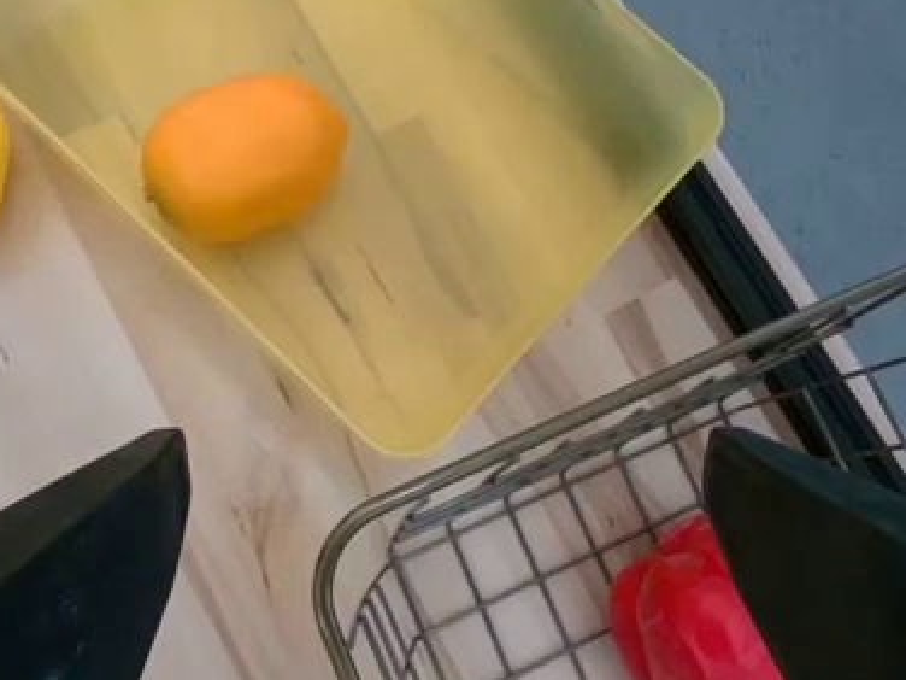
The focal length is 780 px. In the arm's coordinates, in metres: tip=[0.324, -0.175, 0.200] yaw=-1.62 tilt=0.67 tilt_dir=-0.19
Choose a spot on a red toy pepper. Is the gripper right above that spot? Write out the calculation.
Red toy pepper: pixel (685, 630)
Where the gripper would land: (388, 511)
Gap right in the picture ≈ 0.102 m
Gap up in the picture ≈ -0.031 m
Picture right, in the arm's axes = (cos(yaw), sin(yaw)) = (cos(-1.62), sin(-1.62)) = (-0.049, -0.999)
Picture up, in the arm's axes = (-sin(yaw), cos(yaw)) = (0.999, -0.049)
Move = gap right × picture right + gap up × picture up = 0.102 × (-0.049, -0.999) + (-0.031) × (0.999, -0.049) = (-0.036, -0.100) m
Target = tip + move = (0.324, -0.175) + (-0.036, -0.100) = (0.288, -0.275) m
Distance to move = √((-0.036)² + (-0.100)²) = 0.106 m
Lined up (within 0.02 m)? 0.106 ≥ 0.02, so no
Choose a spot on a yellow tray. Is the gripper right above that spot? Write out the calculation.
Yellow tray: pixel (536, 114)
Where the gripper would land: (388, 511)
Gap right in the picture ≈ 0.081 m
Gap up in the picture ≈ 0.184 m
Picture right, in the arm's axes = (cos(yaw), sin(yaw)) = (cos(-1.62), sin(-1.62)) = (-0.049, -0.999)
Picture up, in the arm's axes = (-sin(yaw), cos(yaw)) = (0.999, -0.049)
Move = gap right × picture right + gap up × picture up = 0.081 × (-0.049, -0.999) + 0.184 × (0.999, -0.049) = (0.180, -0.090) m
Target = tip + move = (0.324, -0.175) + (0.180, -0.090) = (0.504, -0.265) m
Distance to move = √(0.180² + (-0.090)²) = 0.201 m
Lined up (within 0.02 m)? 0.201 ≥ 0.02, so no
